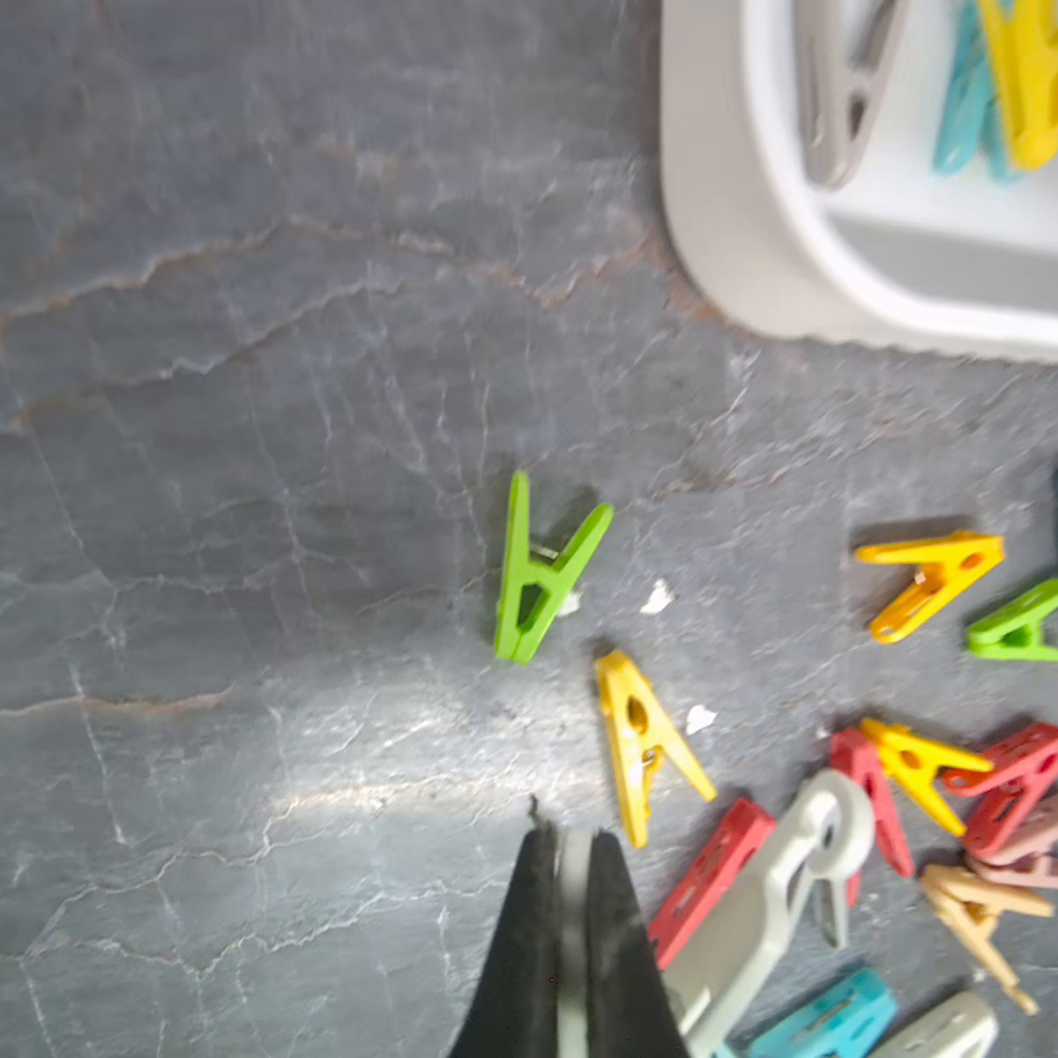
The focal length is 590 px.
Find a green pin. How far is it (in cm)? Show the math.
Location: (1008, 637)
Endpoints: (1023, 593), (1023, 659)
Size in the image = 659 - 593 = 66 px
Physical size ≈ 2.3 cm
Depth = focal length * physical size / size in the image = 590 * 2.3 / 66 = 20.6 cm
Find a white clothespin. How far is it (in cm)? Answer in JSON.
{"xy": [844, 78], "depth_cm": 16.7}
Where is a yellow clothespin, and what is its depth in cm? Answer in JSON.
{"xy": [644, 733], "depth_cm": 17.3}
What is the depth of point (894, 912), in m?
0.223
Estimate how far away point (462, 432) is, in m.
0.161
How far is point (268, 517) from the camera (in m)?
0.149
